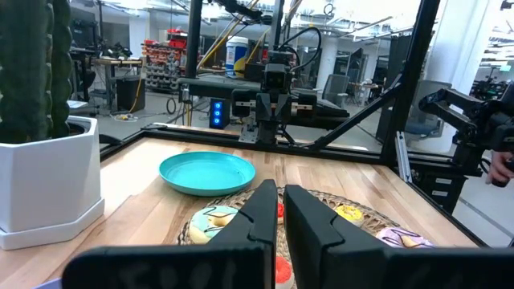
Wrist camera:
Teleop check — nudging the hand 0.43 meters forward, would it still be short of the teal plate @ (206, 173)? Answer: No
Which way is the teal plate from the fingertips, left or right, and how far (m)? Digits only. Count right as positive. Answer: -0.108
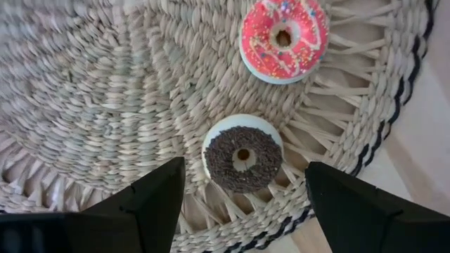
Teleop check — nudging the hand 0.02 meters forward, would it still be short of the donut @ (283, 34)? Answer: Yes
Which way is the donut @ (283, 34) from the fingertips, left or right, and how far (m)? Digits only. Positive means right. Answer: 0.020
